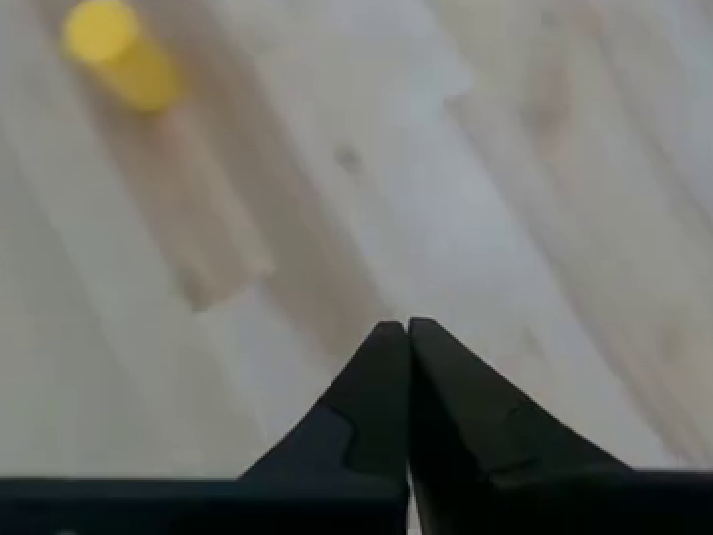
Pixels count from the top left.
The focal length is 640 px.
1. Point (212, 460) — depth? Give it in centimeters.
29.5cm.
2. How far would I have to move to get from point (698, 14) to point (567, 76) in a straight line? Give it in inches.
2.8in.
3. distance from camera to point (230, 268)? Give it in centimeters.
30.6cm.
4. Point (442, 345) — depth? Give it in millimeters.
94mm.
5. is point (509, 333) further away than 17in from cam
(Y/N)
N.
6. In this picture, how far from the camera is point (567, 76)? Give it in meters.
0.309m.
